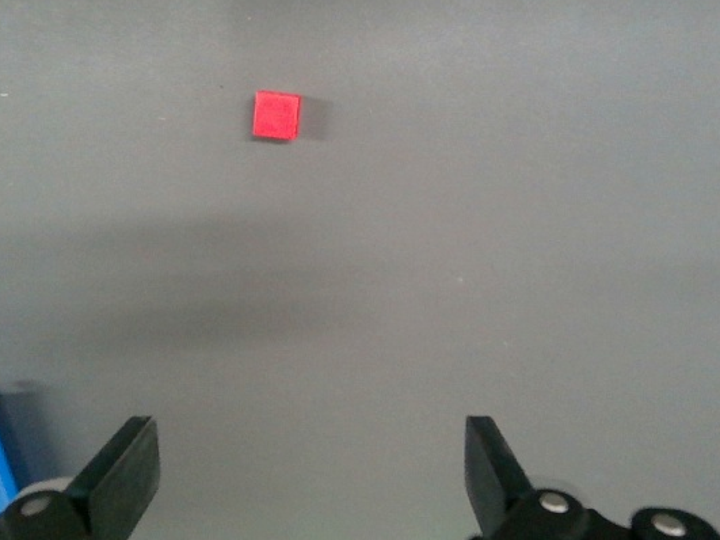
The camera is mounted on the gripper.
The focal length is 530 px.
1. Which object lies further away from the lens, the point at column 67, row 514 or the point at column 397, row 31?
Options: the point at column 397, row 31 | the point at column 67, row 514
the point at column 397, row 31
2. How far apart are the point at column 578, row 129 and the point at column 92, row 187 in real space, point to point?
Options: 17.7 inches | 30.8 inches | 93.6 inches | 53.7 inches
17.7 inches
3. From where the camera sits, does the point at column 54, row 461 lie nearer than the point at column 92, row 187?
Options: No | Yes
No
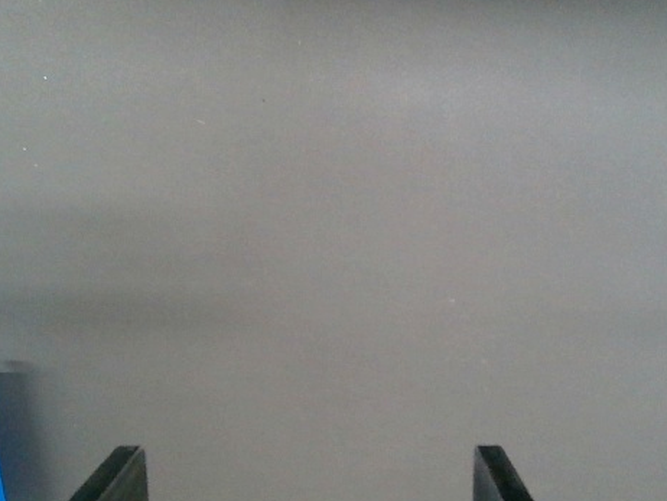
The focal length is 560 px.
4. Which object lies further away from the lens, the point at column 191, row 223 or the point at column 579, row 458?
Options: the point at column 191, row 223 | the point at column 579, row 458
the point at column 579, row 458
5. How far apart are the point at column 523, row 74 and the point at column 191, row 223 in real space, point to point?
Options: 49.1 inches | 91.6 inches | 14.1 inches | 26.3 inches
14.1 inches
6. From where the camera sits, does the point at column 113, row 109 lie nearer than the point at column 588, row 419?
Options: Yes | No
Yes
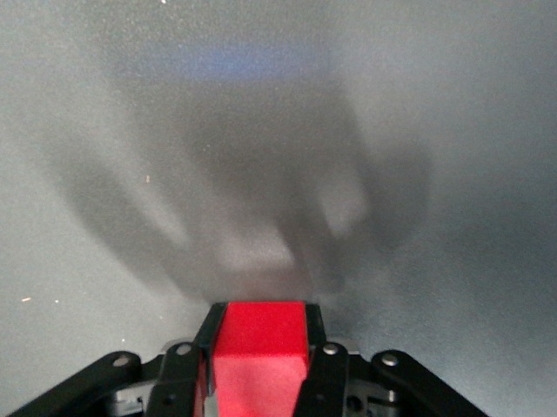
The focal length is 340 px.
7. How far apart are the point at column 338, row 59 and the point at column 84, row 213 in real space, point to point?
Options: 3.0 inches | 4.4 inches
4.4 inches
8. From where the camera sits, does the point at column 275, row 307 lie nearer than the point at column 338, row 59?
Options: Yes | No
No
